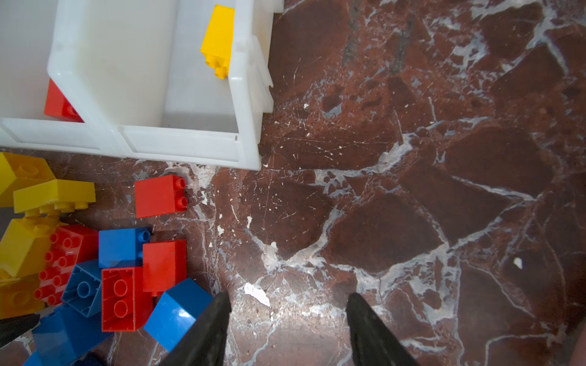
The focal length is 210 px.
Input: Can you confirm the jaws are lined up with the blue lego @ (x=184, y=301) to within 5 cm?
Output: no
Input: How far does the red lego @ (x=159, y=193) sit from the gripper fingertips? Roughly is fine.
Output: 15 cm
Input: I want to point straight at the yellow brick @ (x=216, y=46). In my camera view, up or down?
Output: up
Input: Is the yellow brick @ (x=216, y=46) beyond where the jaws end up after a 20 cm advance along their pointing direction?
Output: no
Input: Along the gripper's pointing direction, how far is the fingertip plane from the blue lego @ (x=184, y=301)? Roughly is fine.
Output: 5 cm
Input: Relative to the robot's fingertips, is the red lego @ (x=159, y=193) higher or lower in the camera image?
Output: higher
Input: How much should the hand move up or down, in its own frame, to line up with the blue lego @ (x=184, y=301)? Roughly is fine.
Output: 6 cm down
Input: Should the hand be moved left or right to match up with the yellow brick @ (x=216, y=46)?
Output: left
